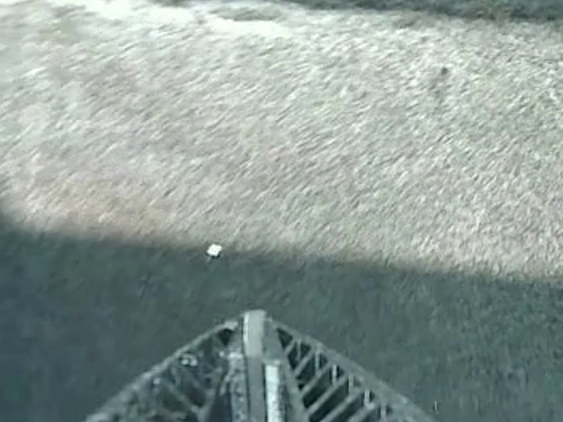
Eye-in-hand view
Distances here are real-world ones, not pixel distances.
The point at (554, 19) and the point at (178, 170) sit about 4.8 in from each other.
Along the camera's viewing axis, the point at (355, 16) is 8.6 in out.
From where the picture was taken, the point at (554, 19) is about 8.5 in away.
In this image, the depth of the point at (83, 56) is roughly 8.9 in.
